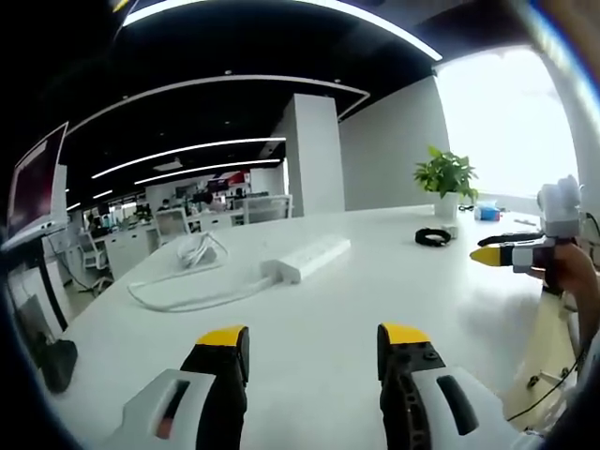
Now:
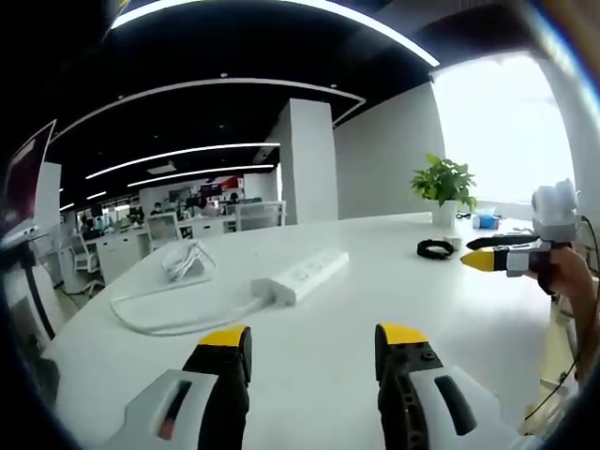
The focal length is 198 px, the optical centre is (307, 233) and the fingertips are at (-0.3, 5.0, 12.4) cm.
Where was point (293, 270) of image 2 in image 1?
[299, 253]
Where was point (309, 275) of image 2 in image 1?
[313, 257]
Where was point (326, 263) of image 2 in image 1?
[329, 248]
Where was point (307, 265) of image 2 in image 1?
[311, 249]
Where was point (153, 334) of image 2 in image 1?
[171, 311]
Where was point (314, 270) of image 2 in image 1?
[318, 253]
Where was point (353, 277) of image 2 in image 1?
[355, 262]
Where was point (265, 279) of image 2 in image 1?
[274, 261]
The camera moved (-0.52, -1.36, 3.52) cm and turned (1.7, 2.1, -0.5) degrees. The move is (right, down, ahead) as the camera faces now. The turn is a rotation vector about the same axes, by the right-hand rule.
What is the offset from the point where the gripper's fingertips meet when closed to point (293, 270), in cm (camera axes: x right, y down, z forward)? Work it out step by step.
Same point in image 1: (299, 253)
Lens distortion: too large to triangulate
Estimated depth ≈ 30.1 cm
Right of the camera = (x − centre x) × depth / focal length = (293 − 307) × 30.1 / 198 = -2.1 cm
Down from the camera = (y − centre y) × depth / focal length = (270 − 233) × 30.1 / 198 = 5.6 cm
Offset = (right, down, depth) − fingertips = (-2.1, 5.6, 30.1) − (-0.3, 5.0, 12.4) = (-1.8, 0.6, 17.7) cm
Between the fingers? no
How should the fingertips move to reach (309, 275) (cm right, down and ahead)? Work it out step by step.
Same point in image 1: (313, 257)
Lens distortion: small
Without the rotation = (313, 257) rotated by (-1.7, -2.1, 0.5) degrees = (306, 263)
Parallax in y = 263 − 275 = -12 px
Pixels from centre = 263 − 233 = 30 px
Depth = (focal length × move down − pixels from centre × move ahead) / parallax = (198 × (-1.36) − 30 × 3.52) / (-12) = (-269.28 − 105.6) / (-12) = -374.88 / (-12) = 31.2 cm
Right of the camera = (x − centre x) × depth / focal length = (309 − 307) × 31.2 / 198 = 0.3 cm
Down from the camera = (y − centre y) × depth / focal length = (275 − 233) × 31.2 / 198 = 6.6 cm
Offset = (right, down, depth) − fingertips = (0.3, 6.6, 31.2) − (-0.3, 5.0, 12.4) = (0.6, 1.6, 18.8) cm
Between the fingers? no
